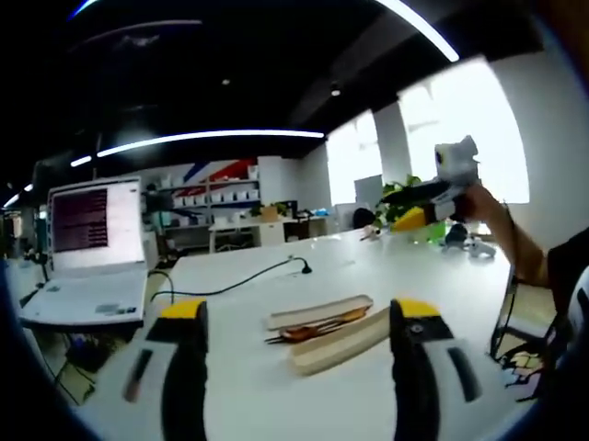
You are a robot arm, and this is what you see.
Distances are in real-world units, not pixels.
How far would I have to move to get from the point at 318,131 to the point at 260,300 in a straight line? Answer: A straight line from the point at 318,131 to the point at 260,300 would be 4.19 m long.
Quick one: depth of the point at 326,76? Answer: The depth at the point at 326,76 is 2.16 m.
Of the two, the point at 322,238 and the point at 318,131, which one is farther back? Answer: Of the point at 322,238 and the point at 318,131, the one sitting further away is the point at 318,131.
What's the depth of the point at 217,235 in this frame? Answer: From the viewpoint of this photo, the point at 217,235 is 4.15 m away.
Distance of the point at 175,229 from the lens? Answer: In camera coordinates, the point at 175,229 has a depth of 4.26 m.
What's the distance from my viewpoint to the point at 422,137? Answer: Along the camera's viewing axis, the point at 422,137 is 2.12 m out.
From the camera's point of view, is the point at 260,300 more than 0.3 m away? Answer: yes
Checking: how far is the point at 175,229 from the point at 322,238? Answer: Between the point at 175,229 and the point at 322,238, the distance is 4.52 m.
